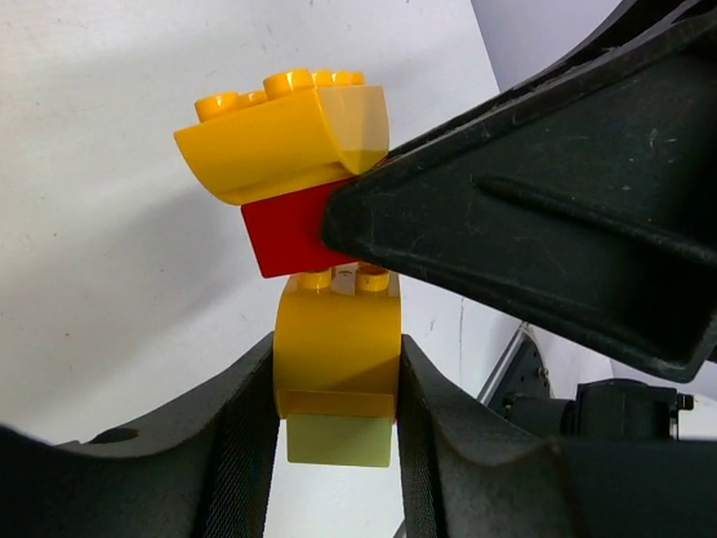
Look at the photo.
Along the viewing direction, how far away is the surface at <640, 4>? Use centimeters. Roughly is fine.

12 centimetres.

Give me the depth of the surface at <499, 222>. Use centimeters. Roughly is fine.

10 centimetres.

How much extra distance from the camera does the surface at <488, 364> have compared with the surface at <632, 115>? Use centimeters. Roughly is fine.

39 centimetres.

